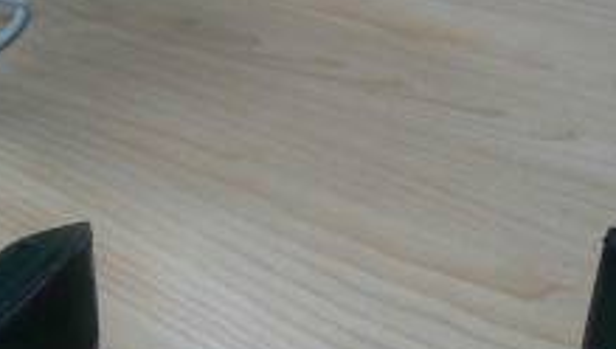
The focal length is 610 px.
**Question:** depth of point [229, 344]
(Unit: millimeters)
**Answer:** Point [229, 344] sits about 184 mm away.

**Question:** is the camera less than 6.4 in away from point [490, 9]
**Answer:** no

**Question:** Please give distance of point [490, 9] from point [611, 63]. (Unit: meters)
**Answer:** They're about 0.081 m apart.

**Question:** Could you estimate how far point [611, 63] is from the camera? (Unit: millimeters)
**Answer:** Point [611, 63] sits about 341 mm away.

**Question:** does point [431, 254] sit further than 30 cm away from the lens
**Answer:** no

